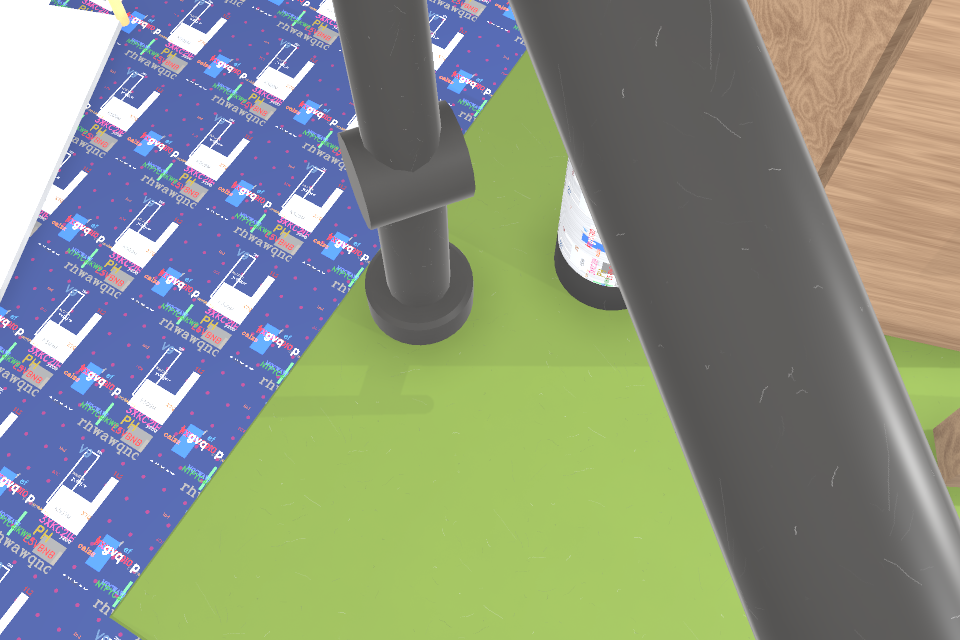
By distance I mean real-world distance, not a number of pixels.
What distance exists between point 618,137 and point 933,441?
2.075 ft

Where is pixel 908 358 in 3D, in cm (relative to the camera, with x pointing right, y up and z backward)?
(32.7, -2.9, -77.4)

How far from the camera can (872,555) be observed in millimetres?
192

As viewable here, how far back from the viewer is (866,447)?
0.195m

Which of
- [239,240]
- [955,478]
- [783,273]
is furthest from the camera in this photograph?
[239,240]

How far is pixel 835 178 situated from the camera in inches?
24.58

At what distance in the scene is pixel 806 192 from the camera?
0.204m

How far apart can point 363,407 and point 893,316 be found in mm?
399

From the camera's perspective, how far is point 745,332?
0.198m

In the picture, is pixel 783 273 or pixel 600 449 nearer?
pixel 783 273

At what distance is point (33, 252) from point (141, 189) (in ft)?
0.598

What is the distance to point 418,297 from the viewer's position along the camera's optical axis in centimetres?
73.8

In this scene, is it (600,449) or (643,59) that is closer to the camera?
(643,59)

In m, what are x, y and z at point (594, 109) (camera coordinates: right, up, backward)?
(0.024, 0.043, -0.209)

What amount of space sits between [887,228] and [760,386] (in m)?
0.510

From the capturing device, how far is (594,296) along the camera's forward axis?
30.50 inches

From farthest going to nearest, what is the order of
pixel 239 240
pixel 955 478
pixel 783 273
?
pixel 239 240 > pixel 955 478 > pixel 783 273

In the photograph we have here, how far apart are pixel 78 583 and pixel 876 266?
1.062m

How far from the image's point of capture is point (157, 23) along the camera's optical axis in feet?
5.562

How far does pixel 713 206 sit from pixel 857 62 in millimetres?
417

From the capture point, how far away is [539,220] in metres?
0.825

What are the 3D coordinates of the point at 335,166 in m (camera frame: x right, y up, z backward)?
(-0.225, 0.238, -1.576)

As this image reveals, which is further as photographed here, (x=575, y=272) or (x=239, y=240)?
(x=239, y=240)
